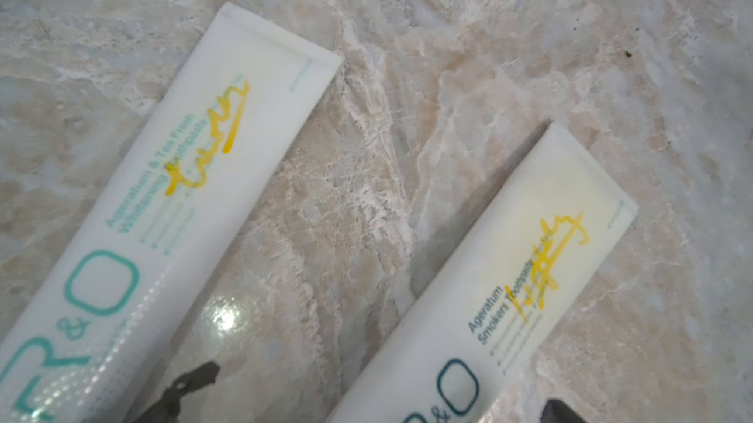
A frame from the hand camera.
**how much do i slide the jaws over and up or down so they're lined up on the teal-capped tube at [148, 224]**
left: 57 mm / up: 33 mm

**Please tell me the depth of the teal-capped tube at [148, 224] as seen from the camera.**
103 mm

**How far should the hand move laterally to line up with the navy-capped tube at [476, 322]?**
right: 34 mm

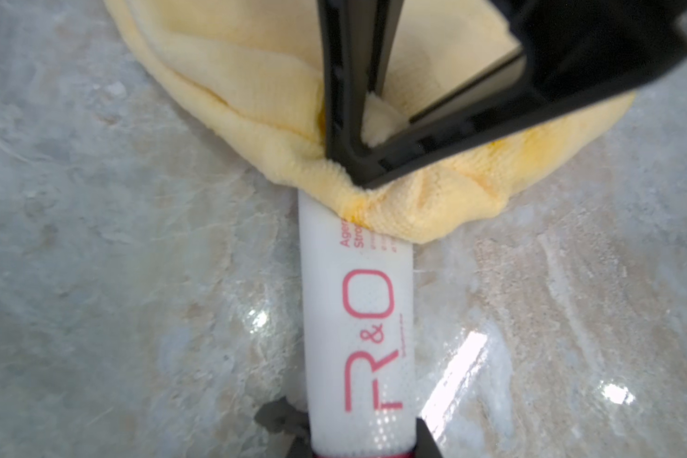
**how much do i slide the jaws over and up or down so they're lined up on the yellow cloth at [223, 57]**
left: 46 mm / up: 95 mm

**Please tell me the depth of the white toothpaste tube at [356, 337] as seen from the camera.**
81 mm

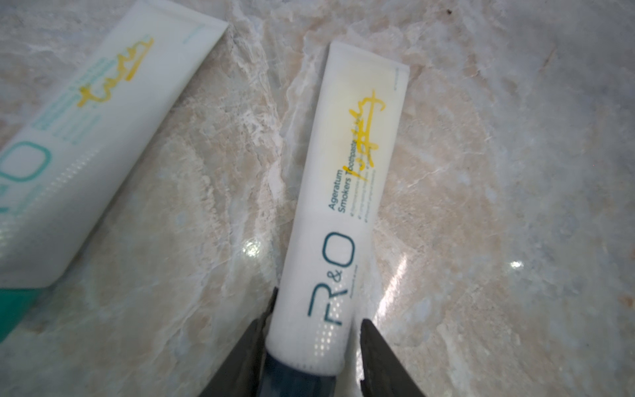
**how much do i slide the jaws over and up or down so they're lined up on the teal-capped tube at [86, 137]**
left: 86 mm / up: 70 mm

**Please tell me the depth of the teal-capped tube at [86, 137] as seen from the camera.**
83 mm

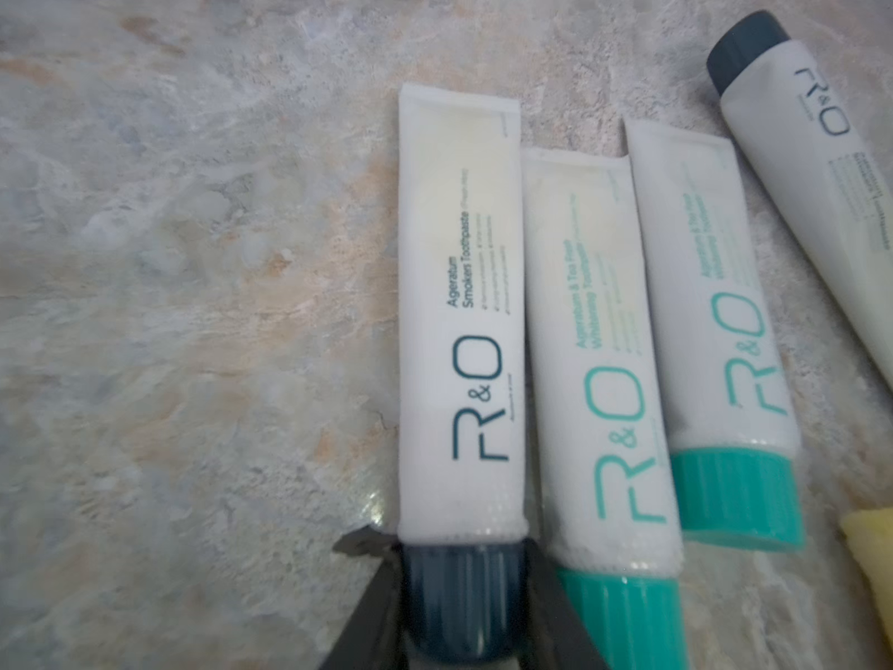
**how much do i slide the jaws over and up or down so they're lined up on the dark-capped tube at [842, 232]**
right: 146 mm / up: 56 mm

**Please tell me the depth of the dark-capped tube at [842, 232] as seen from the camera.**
145 mm

